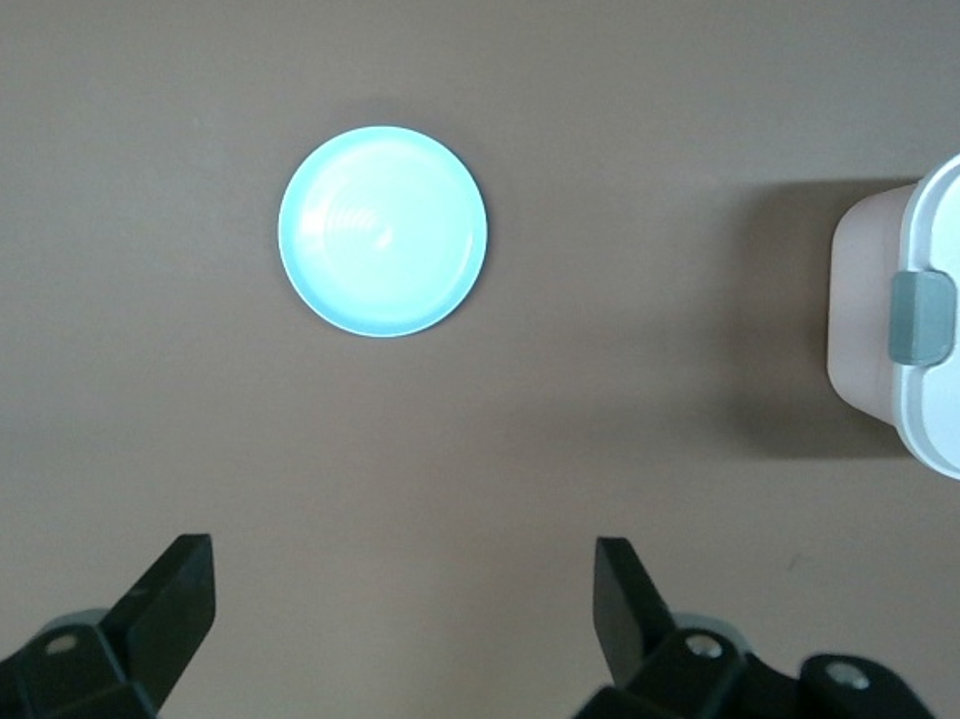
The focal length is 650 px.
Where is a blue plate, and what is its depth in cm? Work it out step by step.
Pixel: (381, 212)
Opposite edges: (383, 127), (383, 336)
Span in pixels = 336 - 127 = 209 px
True span: about 18.5 cm
Distance = focal length * true span / span in pixels = 650 * 18.5 / 209 = 57.5 cm
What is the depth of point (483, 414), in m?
0.609
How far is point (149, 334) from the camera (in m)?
0.609
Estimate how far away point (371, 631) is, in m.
0.633
